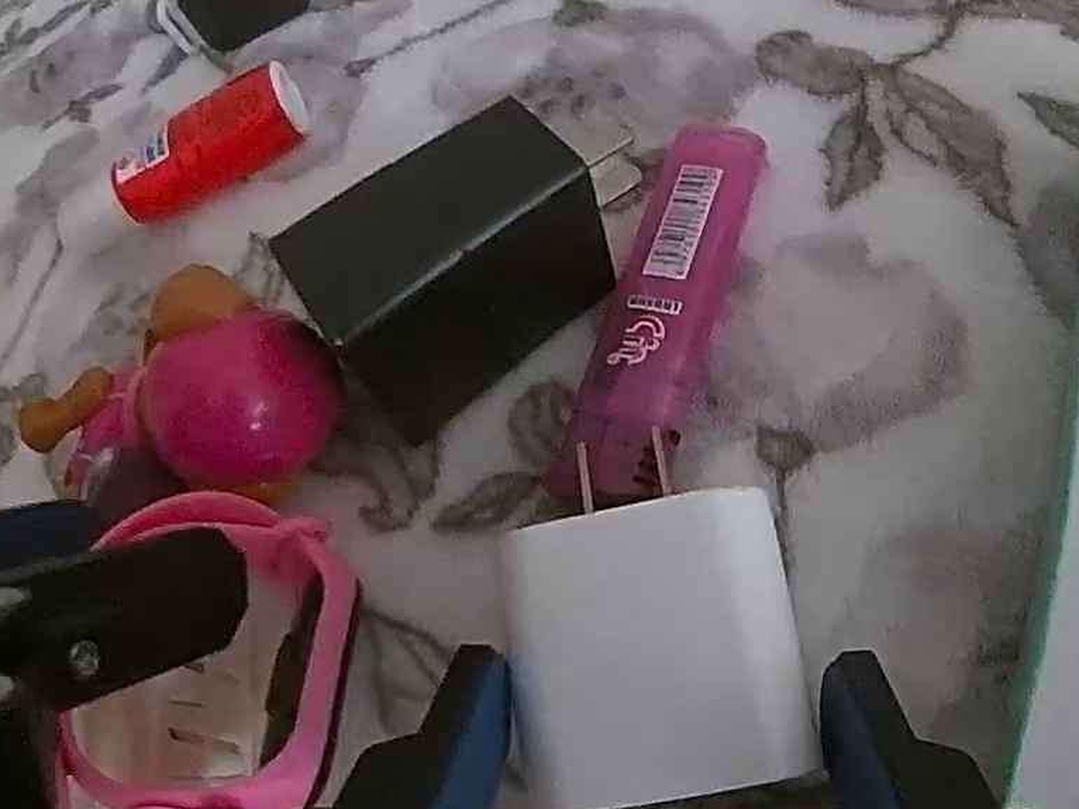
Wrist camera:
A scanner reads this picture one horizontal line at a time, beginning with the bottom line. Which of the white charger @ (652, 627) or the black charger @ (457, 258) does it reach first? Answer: The white charger.
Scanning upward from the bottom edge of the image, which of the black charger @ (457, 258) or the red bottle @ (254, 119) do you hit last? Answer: The red bottle.
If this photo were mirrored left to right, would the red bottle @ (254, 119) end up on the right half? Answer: Yes.
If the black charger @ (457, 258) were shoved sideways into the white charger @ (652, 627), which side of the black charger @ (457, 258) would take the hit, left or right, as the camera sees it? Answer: Right.
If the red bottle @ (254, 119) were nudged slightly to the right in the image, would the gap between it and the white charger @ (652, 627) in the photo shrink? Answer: Yes.
